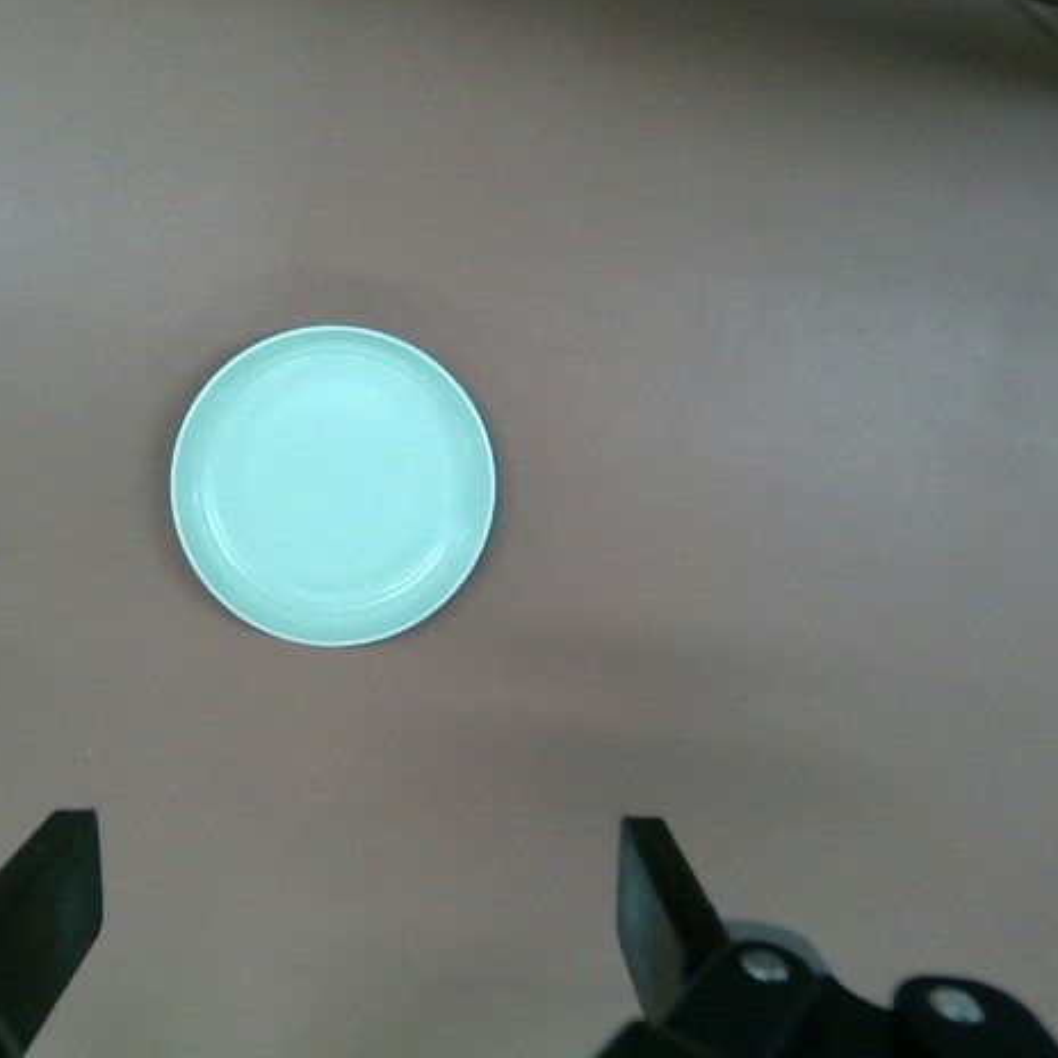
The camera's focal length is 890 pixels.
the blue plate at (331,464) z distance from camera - 56 cm.
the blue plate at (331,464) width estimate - 20 cm.
